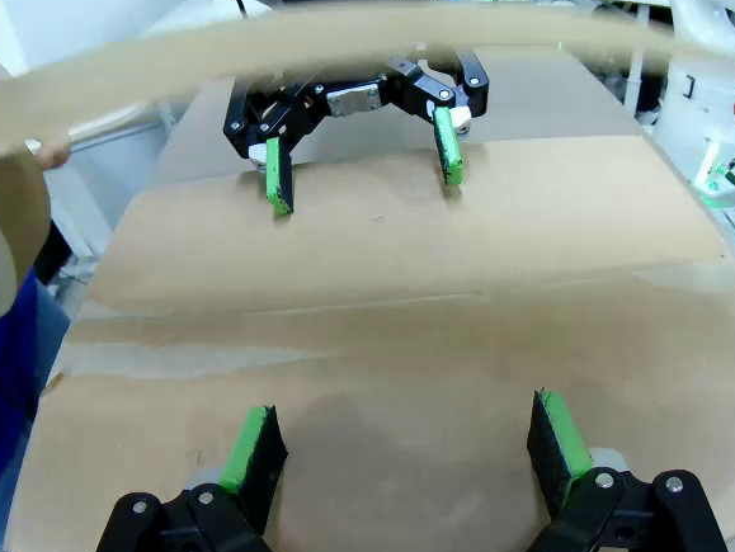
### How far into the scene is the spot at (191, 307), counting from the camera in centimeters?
20.0 cm.

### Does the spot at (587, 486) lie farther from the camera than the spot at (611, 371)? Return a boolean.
False

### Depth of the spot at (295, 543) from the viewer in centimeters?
12.6 cm.

